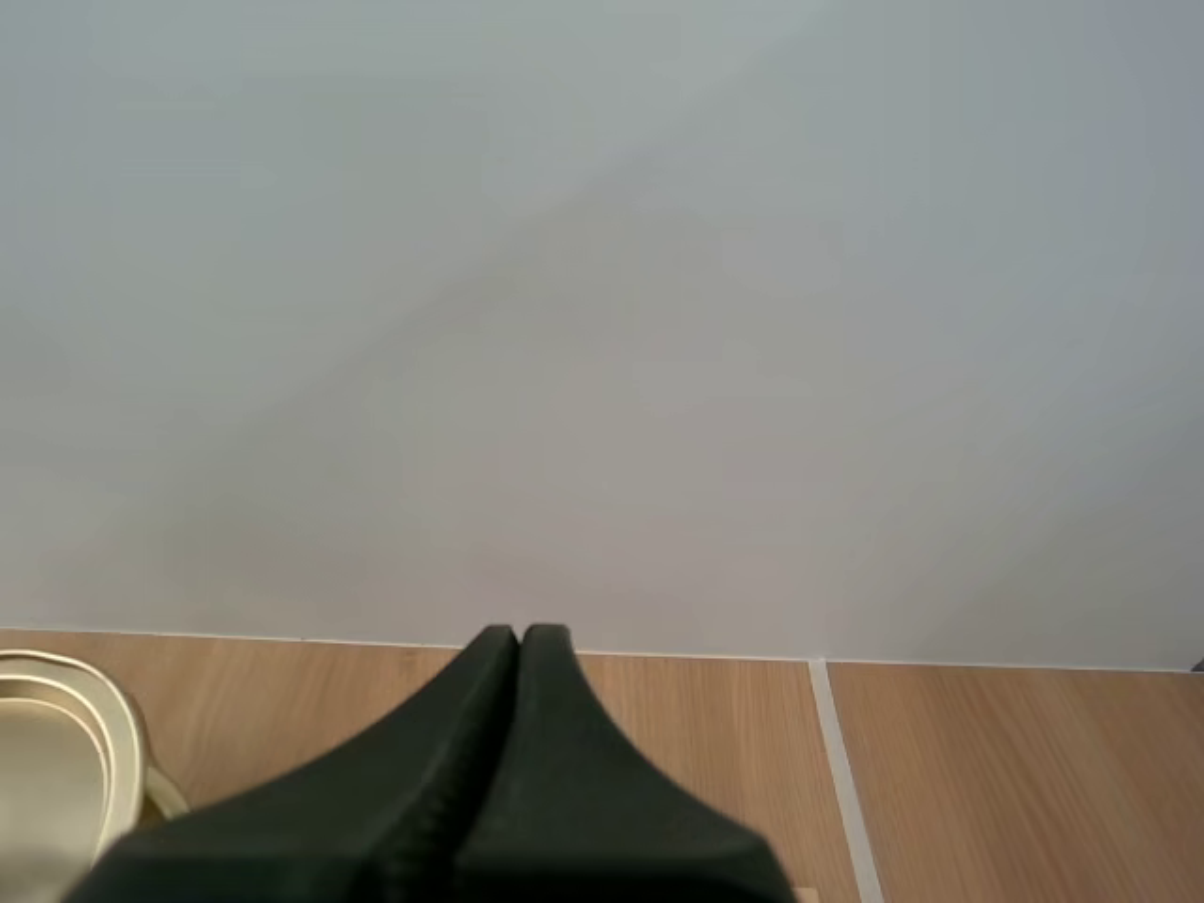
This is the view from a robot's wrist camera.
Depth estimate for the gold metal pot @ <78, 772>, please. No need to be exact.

Approximately 29 centimeters.

